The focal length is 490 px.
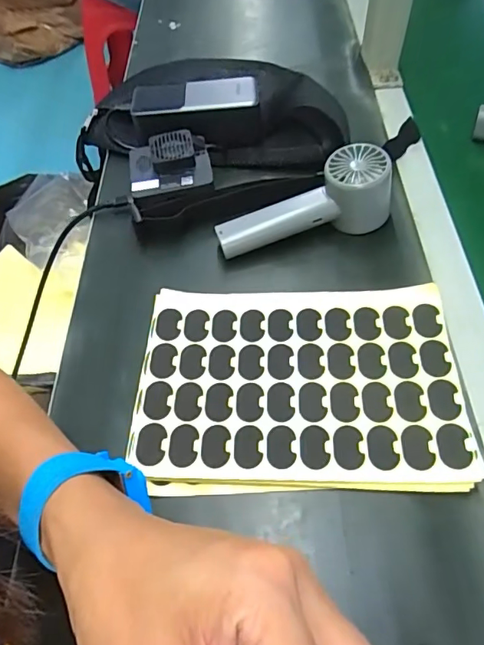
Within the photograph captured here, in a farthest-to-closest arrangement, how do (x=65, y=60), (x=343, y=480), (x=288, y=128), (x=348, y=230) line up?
(x=65, y=60) > (x=288, y=128) > (x=348, y=230) > (x=343, y=480)

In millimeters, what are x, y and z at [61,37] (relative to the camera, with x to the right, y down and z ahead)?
(-815, -1292, 2195)

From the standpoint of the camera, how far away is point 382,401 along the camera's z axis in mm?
337

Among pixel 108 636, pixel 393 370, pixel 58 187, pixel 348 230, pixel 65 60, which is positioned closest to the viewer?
pixel 108 636

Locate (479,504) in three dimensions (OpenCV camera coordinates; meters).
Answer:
(0.145, 0.111, 0.299)

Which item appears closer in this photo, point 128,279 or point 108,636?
point 108,636

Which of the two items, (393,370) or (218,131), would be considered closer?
(393,370)

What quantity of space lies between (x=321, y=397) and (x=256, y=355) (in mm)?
58

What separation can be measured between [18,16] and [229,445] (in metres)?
2.542

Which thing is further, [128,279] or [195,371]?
[128,279]

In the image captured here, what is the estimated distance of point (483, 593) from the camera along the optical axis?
0.282 metres

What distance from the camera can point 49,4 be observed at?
213.0 centimetres

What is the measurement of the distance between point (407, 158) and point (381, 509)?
0.342m

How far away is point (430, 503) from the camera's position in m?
0.306

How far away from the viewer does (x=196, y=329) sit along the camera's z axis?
386 mm

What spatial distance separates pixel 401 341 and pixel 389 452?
0.282 feet

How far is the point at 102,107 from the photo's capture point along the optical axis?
535mm

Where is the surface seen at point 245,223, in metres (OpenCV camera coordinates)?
(0.003, -0.087, 0.428)

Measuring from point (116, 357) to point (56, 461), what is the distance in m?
0.179

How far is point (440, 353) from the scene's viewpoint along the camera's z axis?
34.9cm

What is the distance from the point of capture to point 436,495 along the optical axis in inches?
12.05

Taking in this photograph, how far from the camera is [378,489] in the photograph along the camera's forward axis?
31.3 centimetres

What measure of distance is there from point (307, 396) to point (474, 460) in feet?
0.368
